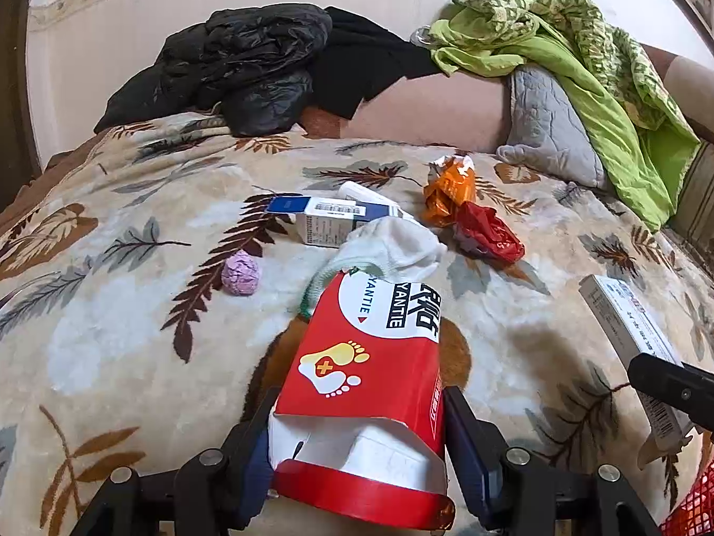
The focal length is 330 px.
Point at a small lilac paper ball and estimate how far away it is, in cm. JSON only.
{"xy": [241, 273], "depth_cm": 20.2}
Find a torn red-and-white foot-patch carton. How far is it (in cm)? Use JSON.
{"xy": [366, 375], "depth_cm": 9.7}
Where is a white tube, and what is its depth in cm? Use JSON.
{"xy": [366, 193], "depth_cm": 29.6}
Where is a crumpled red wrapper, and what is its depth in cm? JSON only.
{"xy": [488, 232], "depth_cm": 27.0}
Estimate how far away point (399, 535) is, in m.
0.115
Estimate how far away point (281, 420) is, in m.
0.092
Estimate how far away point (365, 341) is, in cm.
10.8
